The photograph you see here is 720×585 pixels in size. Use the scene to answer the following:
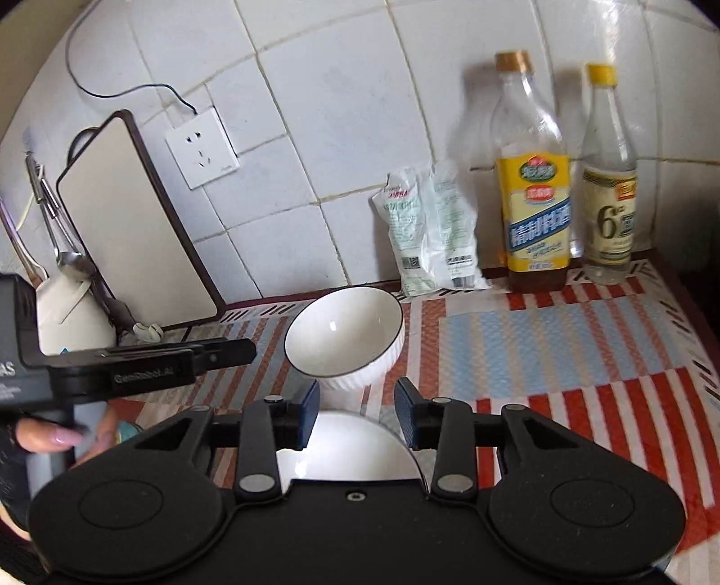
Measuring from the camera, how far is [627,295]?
295 millimetres

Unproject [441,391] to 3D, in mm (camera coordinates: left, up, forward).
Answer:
(-80, -74, 298)

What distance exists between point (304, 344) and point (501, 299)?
0.225 m

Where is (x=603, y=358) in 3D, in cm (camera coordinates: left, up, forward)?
(-24.0, -4.5, 25.6)

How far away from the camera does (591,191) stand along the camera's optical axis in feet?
0.882

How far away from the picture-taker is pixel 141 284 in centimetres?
50.5

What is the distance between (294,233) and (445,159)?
220 mm

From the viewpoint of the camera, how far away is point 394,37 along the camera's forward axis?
25.4 centimetres

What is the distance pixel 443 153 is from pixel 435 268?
0.132m

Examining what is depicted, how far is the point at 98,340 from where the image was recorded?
0.534m

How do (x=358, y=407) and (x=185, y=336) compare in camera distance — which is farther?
(x=185, y=336)

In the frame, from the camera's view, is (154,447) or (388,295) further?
(388,295)

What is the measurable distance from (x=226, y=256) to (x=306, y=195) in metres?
0.173

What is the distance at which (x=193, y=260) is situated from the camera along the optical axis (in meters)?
0.450

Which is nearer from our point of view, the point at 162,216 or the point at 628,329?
the point at 628,329

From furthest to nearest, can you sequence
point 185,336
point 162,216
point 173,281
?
point 185,336 → point 173,281 → point 162,216

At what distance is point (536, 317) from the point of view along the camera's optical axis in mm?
323

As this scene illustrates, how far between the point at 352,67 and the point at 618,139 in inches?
11.26

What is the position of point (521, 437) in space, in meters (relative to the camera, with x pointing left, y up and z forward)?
(-0.041, -0.031, 0.072)

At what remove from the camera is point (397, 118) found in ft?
1.042

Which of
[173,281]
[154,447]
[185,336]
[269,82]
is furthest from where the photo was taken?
[185,336]

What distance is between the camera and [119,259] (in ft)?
1.582

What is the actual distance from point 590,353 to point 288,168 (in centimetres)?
39.4
